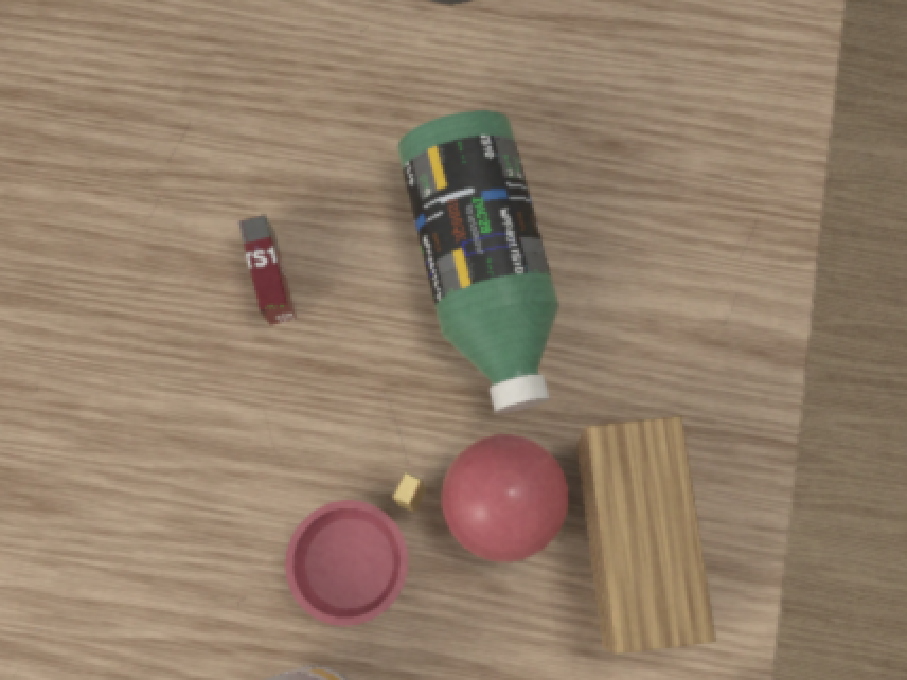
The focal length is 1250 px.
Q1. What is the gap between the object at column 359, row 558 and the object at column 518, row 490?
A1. 0.026 m

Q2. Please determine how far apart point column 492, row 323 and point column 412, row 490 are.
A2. 0.096 m

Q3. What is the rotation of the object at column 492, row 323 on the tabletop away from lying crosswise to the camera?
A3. 77 degrees

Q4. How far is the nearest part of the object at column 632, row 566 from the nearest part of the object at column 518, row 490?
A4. 0.011 m

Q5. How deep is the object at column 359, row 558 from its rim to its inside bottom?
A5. 0.015 m

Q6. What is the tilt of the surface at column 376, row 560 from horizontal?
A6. 0 degrees

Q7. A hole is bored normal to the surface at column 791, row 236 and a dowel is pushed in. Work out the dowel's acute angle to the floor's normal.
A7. 0 degrees

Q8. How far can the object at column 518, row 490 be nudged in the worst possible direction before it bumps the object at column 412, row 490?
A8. 0.010 m

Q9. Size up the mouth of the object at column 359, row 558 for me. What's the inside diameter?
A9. 0.057 m

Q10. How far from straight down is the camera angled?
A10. 12 degrees

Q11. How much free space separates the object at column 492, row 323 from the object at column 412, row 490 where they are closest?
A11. 0.054 m

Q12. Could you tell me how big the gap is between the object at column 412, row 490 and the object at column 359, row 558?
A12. 0.008 m

